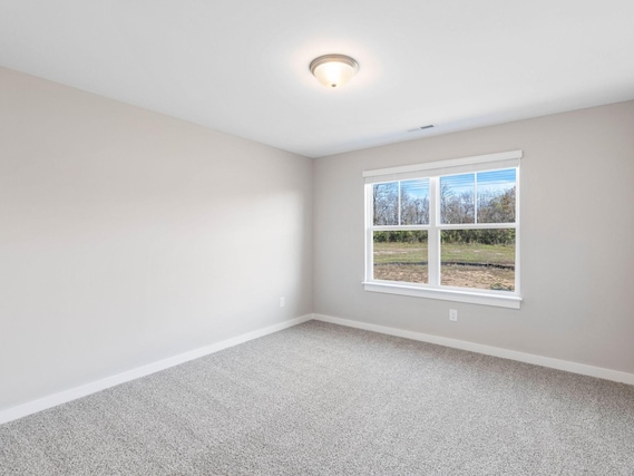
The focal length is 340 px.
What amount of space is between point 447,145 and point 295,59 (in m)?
2.20

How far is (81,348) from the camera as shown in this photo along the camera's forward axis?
8.82ft

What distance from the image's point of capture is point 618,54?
2.06 metres

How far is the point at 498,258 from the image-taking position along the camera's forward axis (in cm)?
354

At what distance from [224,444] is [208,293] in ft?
5.85

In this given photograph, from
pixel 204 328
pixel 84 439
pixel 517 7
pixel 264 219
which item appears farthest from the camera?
pixel 264 219

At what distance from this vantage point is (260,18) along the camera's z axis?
5.83ft

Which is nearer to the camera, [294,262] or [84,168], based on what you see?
[84,168]

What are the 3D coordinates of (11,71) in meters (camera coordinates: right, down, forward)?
(-2.04, -1.11, 2.35)

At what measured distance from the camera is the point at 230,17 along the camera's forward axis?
5.83 ft

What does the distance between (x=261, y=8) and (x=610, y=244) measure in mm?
3206

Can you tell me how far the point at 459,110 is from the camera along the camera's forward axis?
3.04 meters

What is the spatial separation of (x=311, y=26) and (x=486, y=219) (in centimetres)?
270

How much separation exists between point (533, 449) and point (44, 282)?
3.37 meters

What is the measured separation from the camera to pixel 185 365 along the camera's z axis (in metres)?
3.27

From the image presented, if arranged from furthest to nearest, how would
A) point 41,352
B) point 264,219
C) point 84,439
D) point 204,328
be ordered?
point 264,219, point 204,328, point 41,352, point 84,439

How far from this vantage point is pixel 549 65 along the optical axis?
221 centimetres

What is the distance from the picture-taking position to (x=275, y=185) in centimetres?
435

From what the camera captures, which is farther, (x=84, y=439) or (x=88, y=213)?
(x=88, y=213)

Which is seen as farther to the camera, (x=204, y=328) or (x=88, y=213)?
(x=204, y=328)

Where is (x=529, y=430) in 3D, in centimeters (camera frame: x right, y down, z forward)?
(135, 122, 213)

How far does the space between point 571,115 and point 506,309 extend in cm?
188

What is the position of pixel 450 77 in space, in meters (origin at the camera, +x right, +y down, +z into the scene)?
(0.95, -1.14, 2.41)
